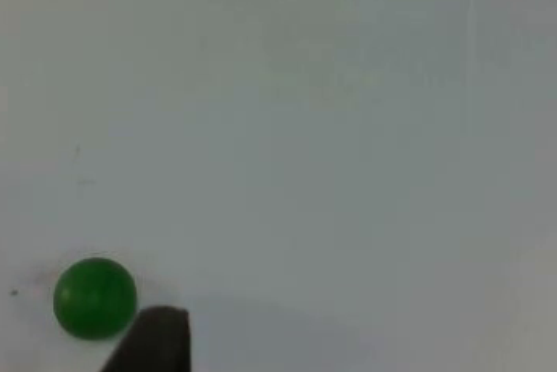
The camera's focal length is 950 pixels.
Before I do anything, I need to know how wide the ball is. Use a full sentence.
The width across the ball works out to 1.7 inches.
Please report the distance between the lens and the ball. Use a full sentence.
The distance from the camera to the ball comes out to 19.8 inches.
